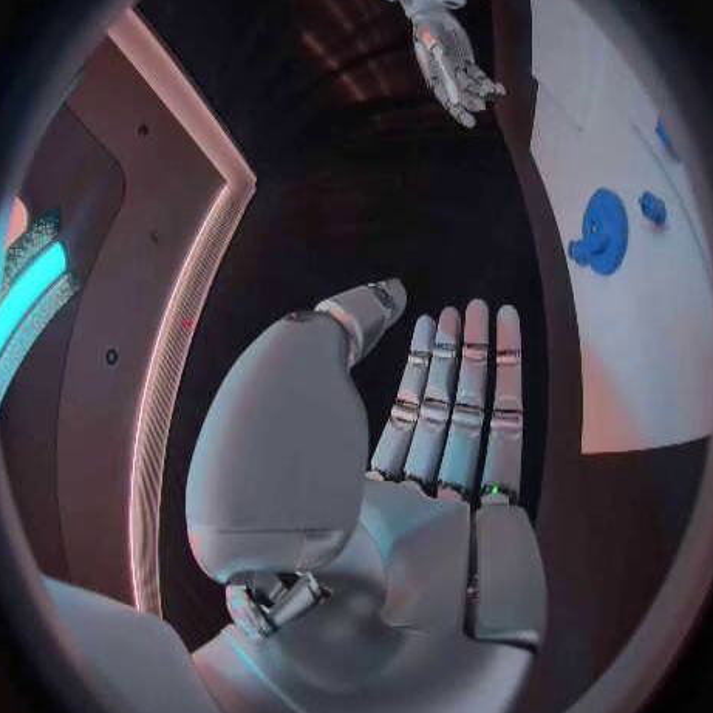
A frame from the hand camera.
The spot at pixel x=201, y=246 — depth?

about 1142 millimeters

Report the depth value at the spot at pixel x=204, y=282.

about 1188 millimeters

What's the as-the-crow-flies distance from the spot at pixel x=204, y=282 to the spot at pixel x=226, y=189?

about 606 millimeters

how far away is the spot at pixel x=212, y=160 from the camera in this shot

about 1077 millimeters

